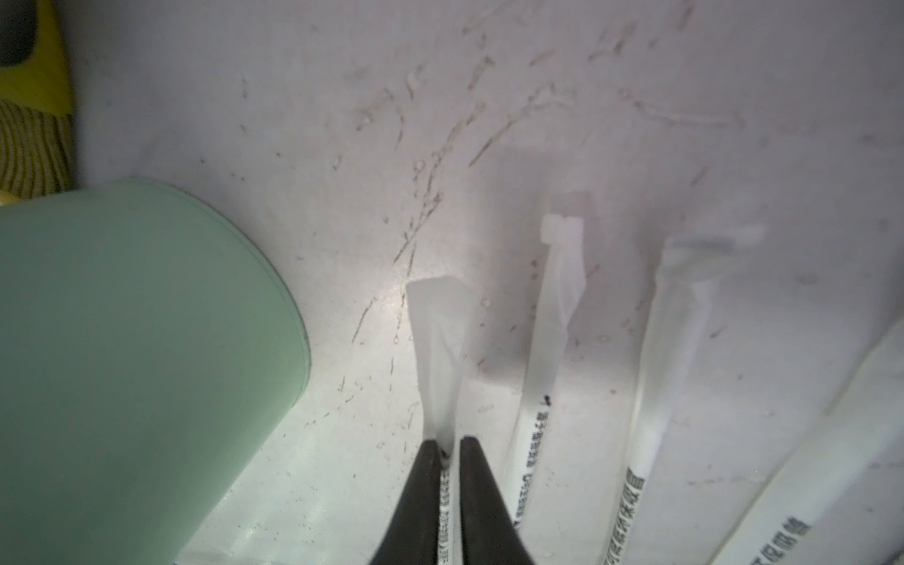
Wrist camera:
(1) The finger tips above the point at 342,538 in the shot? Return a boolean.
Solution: true
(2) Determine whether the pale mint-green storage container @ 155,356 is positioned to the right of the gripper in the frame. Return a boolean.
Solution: false
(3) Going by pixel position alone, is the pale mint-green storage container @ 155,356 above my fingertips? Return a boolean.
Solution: true
